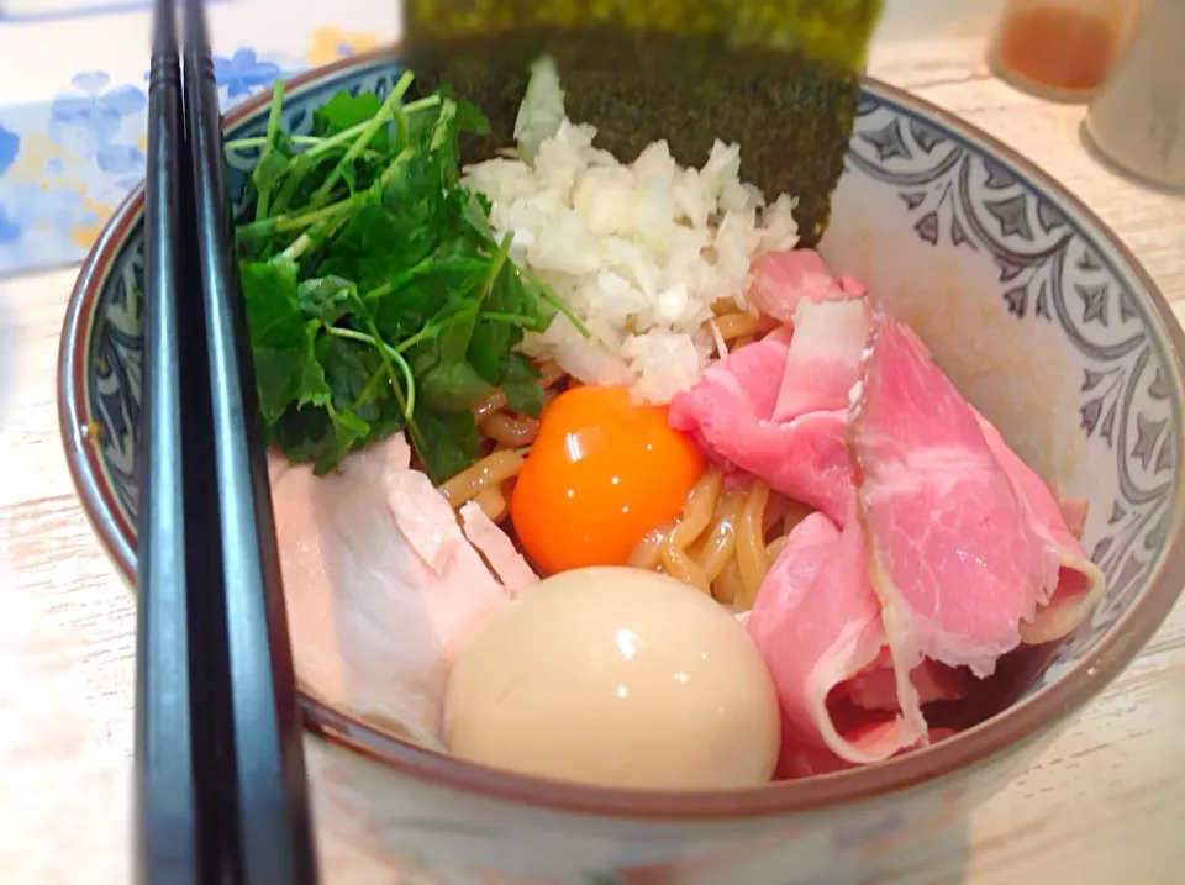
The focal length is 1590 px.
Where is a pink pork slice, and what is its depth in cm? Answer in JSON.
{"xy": [938, 516], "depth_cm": 25.7}
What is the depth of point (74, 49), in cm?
39.1
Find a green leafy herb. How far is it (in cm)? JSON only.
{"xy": [379, 284], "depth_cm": 28.0}
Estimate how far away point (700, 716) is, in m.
0.23
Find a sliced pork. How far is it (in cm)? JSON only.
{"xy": [377, 586], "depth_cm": 27.3}
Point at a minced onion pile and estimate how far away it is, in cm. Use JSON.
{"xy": [626, 243], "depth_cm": 30.8}
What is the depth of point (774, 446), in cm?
28.6
